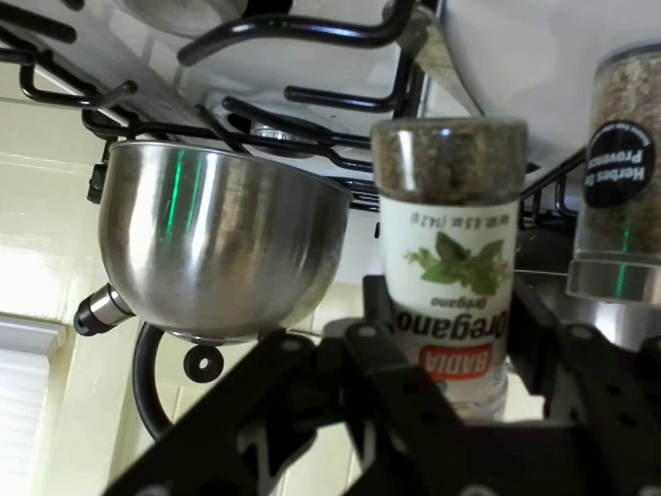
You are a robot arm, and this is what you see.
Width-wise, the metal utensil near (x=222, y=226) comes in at 175 mm.
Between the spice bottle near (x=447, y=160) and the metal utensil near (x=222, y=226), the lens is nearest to the spice bottle.
